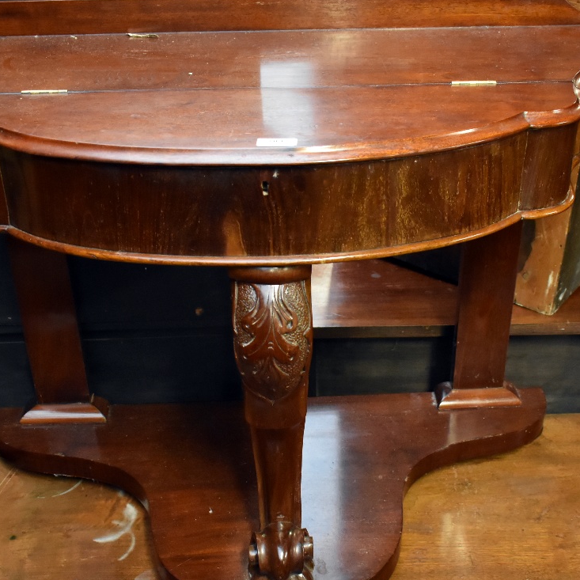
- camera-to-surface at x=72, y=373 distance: 2.44m
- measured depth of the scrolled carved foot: 2.05m
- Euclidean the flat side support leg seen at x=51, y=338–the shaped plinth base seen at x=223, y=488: 0.41m
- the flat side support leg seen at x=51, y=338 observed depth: 2.40m
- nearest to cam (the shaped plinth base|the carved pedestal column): the carved pedestal column
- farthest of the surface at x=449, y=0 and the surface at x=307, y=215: the surface at x=449, y=0
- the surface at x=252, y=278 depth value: 1.78m
